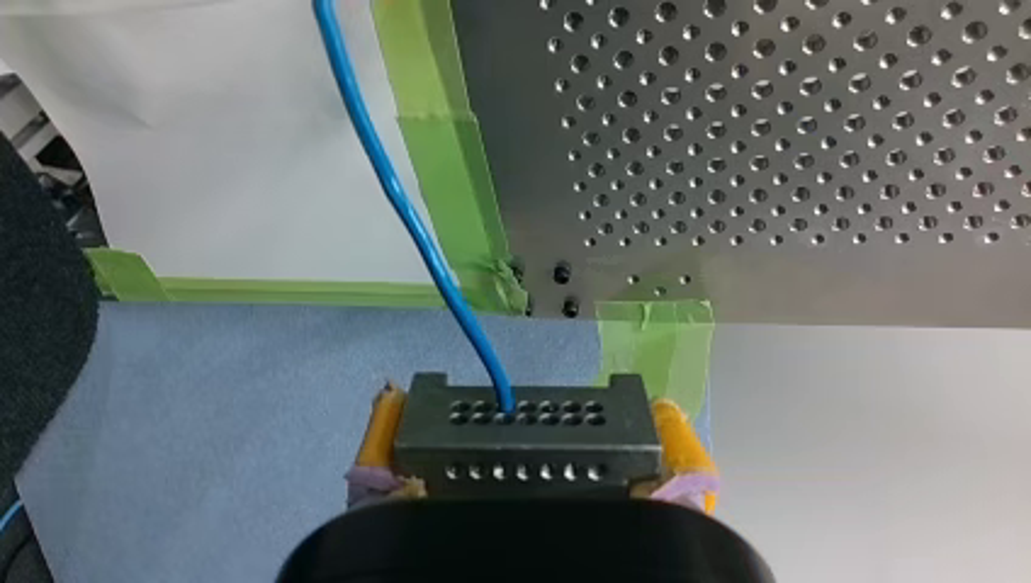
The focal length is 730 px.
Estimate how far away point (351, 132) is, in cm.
40.0
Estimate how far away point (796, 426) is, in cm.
72.1
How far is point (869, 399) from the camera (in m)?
0.704
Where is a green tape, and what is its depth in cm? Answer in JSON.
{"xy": [657, 334], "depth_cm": 46.4}
